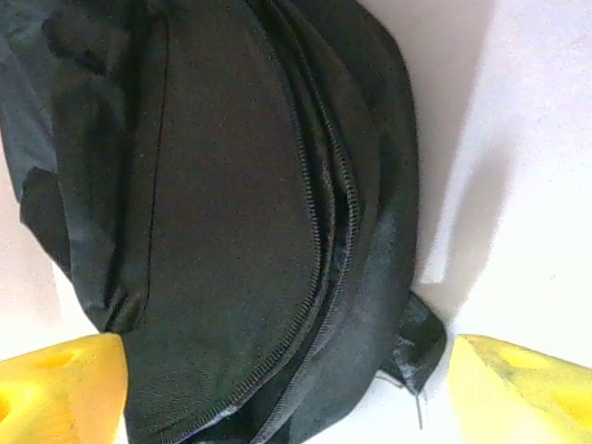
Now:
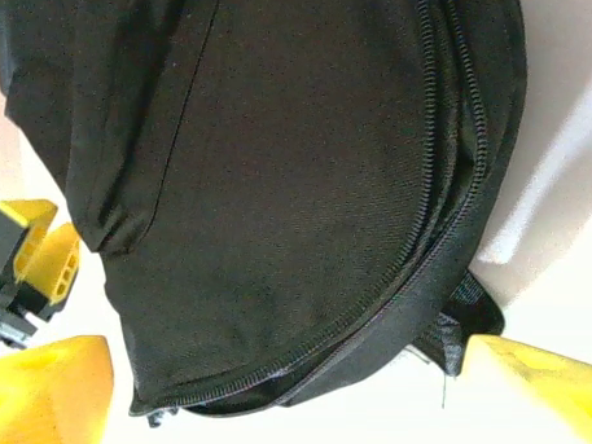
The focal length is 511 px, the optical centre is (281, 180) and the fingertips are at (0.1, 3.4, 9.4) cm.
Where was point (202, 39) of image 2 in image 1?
[157, 133]
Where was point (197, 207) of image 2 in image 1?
[176, 279]
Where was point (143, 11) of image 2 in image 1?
[106, 116]
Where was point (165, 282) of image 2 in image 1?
[154, 350]
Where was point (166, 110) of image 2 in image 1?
[141, 196]
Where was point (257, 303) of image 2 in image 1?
[217, 353]
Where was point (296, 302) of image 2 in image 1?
[243, 347]
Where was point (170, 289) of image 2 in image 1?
[157, 356]
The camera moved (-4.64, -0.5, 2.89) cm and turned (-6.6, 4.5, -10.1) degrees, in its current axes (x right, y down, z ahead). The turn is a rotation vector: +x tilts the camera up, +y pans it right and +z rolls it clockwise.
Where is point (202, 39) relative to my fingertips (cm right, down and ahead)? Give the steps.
In image 1: (157, 133)
Lens distortion: small
Corrected for the turn = (157, 133) rotated by (6.6, -4.5, 10.1) degrees = (127, 46)
Parallax in x = 127 - 202 = -75 px
Pixels from centre = 127 - 281 = -154 px
Depth = (focal length * move right - pixels from centre * move ahead) / parallax = (511 * (-4.64) - (-154) * 2.89) / (-75) = (-2371.04 - (-445.06)) / (-75) = -1925.98 / (-75) = 25.7 cm
Right of the camera = (x - centre x) * depth / focal length = (202 - 281) * 25.7 / 511 = -4.0 cm
Down from the camera = (y - centre y) * depth / focal length = (39 - 180) * 25.7 / 511 = -7.1 cm
From the fingertips = (right, down, depth) - fingertips = (-4.0, -7.1, 25.7) - (0.1, 3.4, 9.4) = (-4.1, -10.5, 16.3) cm
If I closed now, would that point be between the fingertips? no
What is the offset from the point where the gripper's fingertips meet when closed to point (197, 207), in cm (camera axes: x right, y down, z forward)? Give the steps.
In image 1: (176, 279)
Lens distortion: small
Corrected for the turn = (176, 279) rotated by (6.6, -4.5, 10.1) degrees = (124, 197)
Parallax in x = 124 - 197 = -73 px
Pixels from centre = 124 - 281 = -157 px
Depth = (focal length * move right - pixels from centre * move ahead) / parallax = (511 * (-4.64) - (-157) * 2.89) / (-73) = (-2371.04 - (-453.73)) / (-73) = -1917.31 / (-73) = 26.3 cm
Right of the camera = (x - centre x) * depth / focal length = (197 - 281) * 26.3 / 511 = -4.3 cm
Down from the camera = (y - centre y) * depth / focal length = (207 - 180) * 26.3 / 511 = 1.4 cm
From the fingertips = (right, down, depth) - fingertips = (-4.3, 1.4, 26.3) - (0.1, 3.4, 9.4) = (-4.4, -2.0, 16.9) cm
If I closed now, would that point be between the fingertips? no
